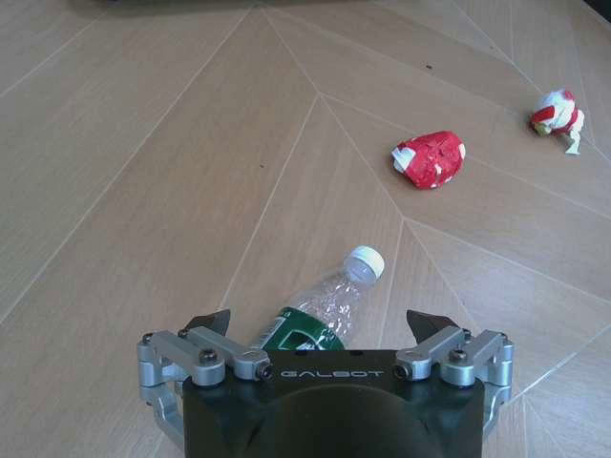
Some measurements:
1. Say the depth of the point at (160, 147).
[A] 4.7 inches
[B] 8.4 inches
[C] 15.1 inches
[C]
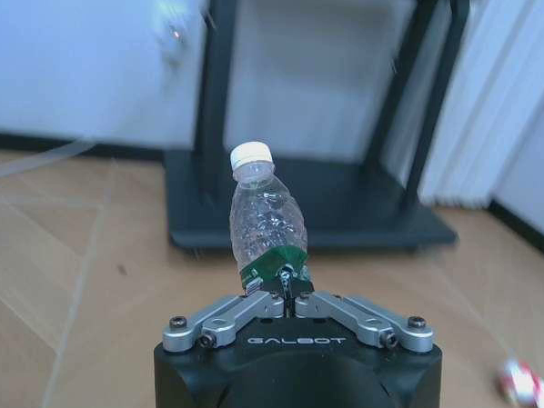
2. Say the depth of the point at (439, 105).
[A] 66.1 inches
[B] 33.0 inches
[B]
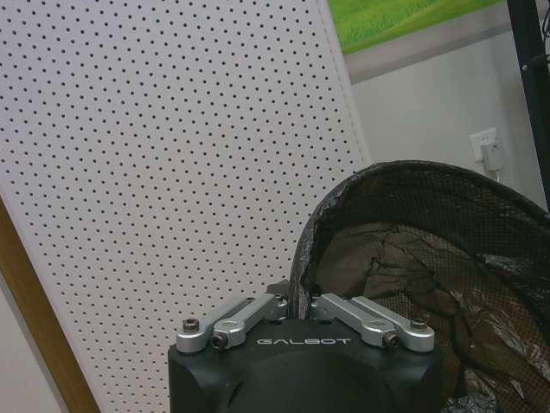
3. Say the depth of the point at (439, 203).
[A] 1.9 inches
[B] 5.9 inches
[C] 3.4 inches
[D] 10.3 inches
[D]
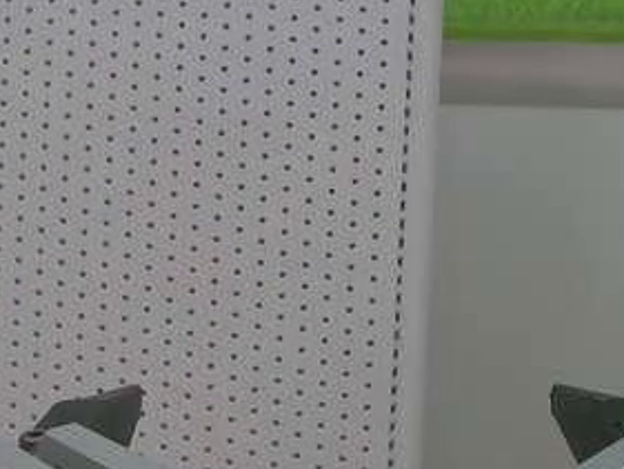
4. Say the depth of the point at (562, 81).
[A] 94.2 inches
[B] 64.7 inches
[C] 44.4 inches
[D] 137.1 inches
[C]
